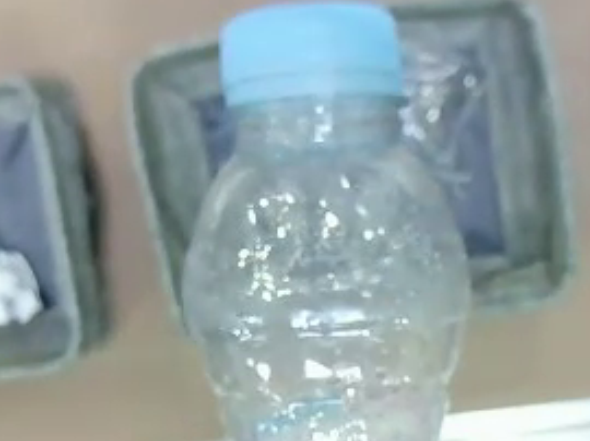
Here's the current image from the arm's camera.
(1) Camera distance of point x=331, y=142?
(1) 0.24 m
(2) 0.11 m
(3) 0.17 m
Solution: 2
(2) What is the distance between the camera and point x=265, y=42?
(1) 0.07 m
(2) 0.12 m
(3) 0.20 m
(4) 0.04 m
Solution: 2
(3) Any idea how far point x=344, y=129 is from point x=567, y=428?
(1) 0.42 m
(2) 0.24 m
(3) 0.74 m
(4) 0.13 m
Solution: 3
(4) How far is point x=567, y=428 beyond point x=322, y=138 as seen from the camera?
(1) 0.34 m
(2) 0.65 m
Solution: 2
(5) What's the distance from my viewpoint to point x=68, y=60?
(1) 0.24 m
(2) 0.15 m
(3) 0.62 m
(4) 0.39 m
Solution: 3
(6) Tell me the distance from the camera to point x=108, y=308.
(1) 1.36 m
(2) 0.64 m
Solution: 2
(7) What is the depth value of point x=344, y=129?
(1) 0.11 m
(2) 0.23 m
Solution: 1
